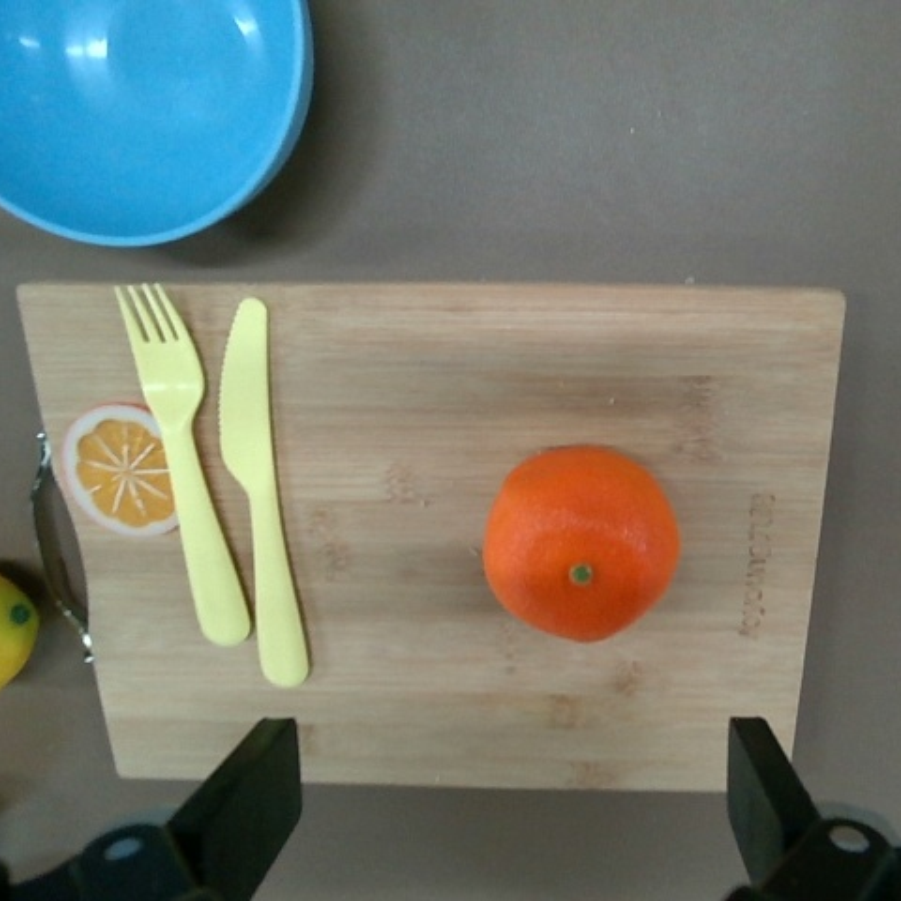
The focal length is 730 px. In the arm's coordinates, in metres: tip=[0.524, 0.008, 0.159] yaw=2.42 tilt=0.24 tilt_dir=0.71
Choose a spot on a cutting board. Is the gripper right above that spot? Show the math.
Cutting board: at (425, 376)
Going straight down, the gripper lands at: (540, 550)
Error right in the image: about -0.048 m
Error up in the image: about 0.050 m
Image right, in the arm's axes = (cos(yaw), sin(yaw)) = (cos(2.42), sin(2.42)) = (-0.751, 0.661)
Image up, in the arm's axes = (-sin(yaw), cos(yaw)) = (-0.661, -0.751)
Move = error right * image right + error up * image up = -0.048 * (-0.751, 0.661) + 0.050 * (-0.661, -0.751) = (0.003, -0.069) m
Target = tip + move = (0.524, 0.008) + (0.003, -0.069) = (0.527, -0.061) m
Distance to move = sqrt(0.003^2 + (-0.069)^2) = 0.069 m
Lined up (within 0.02 m)? 0.069 >= 0.02, so no
